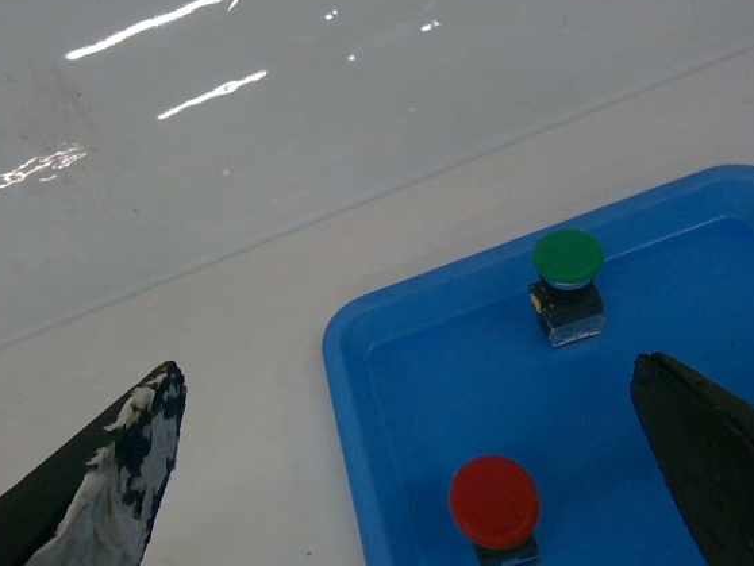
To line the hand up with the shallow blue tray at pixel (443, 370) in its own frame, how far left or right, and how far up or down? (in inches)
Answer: 1.9 inches to the right, 7.0 inches down
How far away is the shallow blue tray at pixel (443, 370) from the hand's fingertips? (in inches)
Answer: 10.5 inches
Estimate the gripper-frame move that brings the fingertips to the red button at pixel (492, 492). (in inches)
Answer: 1.9 inches to the right, 5.3 inches down, 2.8 inches forward
